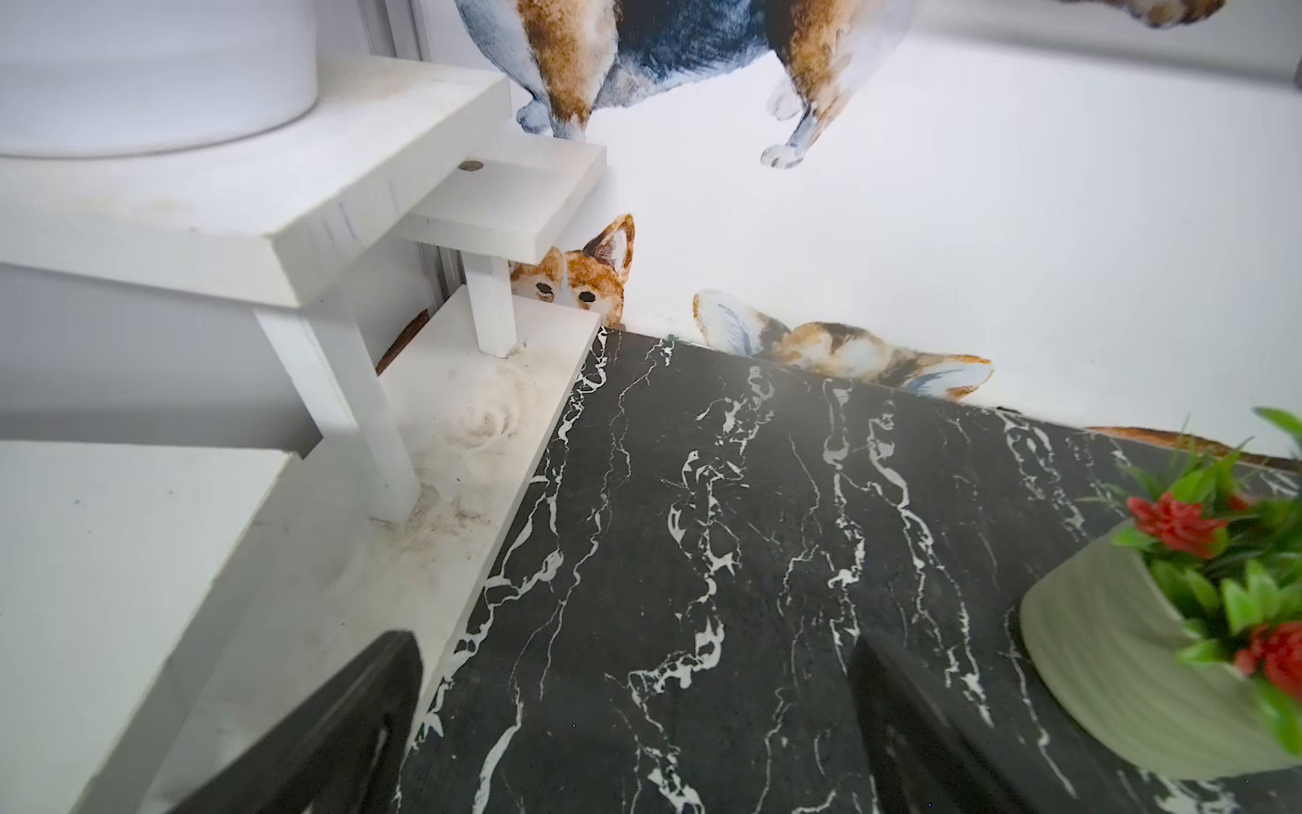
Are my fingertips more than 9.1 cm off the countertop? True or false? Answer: True
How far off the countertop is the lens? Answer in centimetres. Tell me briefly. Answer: The camera is 27.6 cm above the countertop.
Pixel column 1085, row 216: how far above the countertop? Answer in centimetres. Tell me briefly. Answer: Relative to the countertop, the height of pixel column 1085, row 216 is 15.9 cm.
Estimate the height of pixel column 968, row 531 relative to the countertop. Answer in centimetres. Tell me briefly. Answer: Relative to the countertop, the height of pixel column 968, row 531 is 0.0 cm.
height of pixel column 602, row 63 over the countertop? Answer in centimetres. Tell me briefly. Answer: Relative to the countertop, the height of pixel column 602, row 63 is 20.6 cm.
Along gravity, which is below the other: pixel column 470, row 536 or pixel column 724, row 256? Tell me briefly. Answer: The one that's lower is pixel column 470, row 536.
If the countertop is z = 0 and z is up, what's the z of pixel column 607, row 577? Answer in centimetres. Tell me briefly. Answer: Relative to the countertop, the height of pixel column 607, row 577 is 0.0 cm.
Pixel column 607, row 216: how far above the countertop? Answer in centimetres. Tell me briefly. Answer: Relative to the countertop, the height of pixel column 607, row 216 is 9.6 cm.
